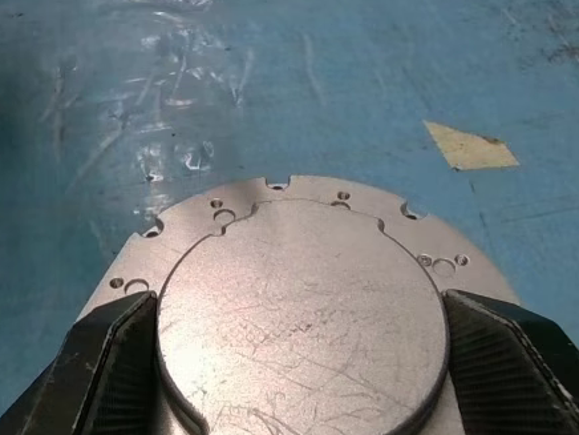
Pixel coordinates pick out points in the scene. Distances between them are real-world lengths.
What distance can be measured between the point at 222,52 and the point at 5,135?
9.8 centimetres

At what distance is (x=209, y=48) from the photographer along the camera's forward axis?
23.9 cm

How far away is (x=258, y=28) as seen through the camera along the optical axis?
25.0 centimetres

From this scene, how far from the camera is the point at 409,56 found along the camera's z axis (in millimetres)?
238

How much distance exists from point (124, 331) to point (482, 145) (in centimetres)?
16.0

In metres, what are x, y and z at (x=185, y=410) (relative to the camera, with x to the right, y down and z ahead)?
(-0.017, 0.032, 0.083)

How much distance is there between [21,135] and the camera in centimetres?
19.9

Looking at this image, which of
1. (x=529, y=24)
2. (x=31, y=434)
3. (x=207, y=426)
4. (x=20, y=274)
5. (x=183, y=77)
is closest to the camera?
(x=31, y=434)

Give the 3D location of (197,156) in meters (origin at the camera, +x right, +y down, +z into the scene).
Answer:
(-0.034, -0.022, 0.193)

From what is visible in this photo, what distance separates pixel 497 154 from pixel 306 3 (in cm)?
12.6

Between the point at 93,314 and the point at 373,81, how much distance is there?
0.170 m

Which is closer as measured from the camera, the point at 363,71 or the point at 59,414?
the point at 59,414

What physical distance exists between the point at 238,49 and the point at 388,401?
19.0 cm

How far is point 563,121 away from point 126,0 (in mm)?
207

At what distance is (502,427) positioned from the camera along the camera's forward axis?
0.079 m

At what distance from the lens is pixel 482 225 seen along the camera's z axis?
0.573 ft

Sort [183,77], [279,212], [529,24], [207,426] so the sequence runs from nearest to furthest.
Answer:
[207,426] < [279,212] < [183,77] < [529,24]

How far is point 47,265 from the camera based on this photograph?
159mm

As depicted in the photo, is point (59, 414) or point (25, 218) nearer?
point (59, 414)

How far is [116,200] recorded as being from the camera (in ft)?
0.582

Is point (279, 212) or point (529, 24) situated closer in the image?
point (279, 212)

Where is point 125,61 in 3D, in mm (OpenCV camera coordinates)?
(-72, -68, 231)

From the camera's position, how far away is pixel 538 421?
0.232 feet
